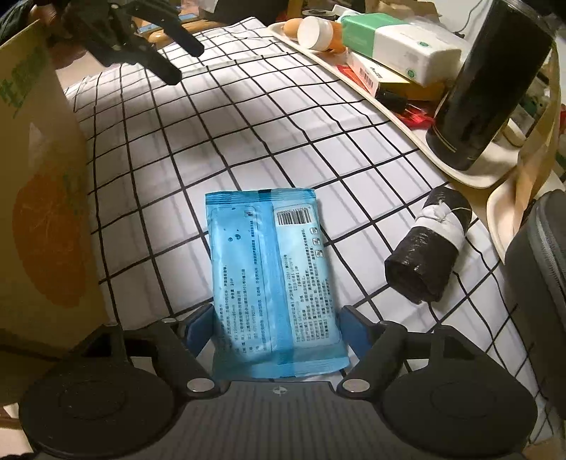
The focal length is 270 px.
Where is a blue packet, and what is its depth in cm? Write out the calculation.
Pixel: (276, 326)
Opposite edges: (213, 286), (329, 281)
Apparent size = √((329 − 213)² + (286 − 281)²) = 116 px
True size ≈ 6.8 cm
Depth = focal length × true size ÷ apparent size = 270 × 6.8 ÷ 116 = 15.8 cm
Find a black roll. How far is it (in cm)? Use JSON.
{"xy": [419, 267], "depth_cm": 15.2}
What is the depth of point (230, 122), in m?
0.240
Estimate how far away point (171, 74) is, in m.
0.178
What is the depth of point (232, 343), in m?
0.134
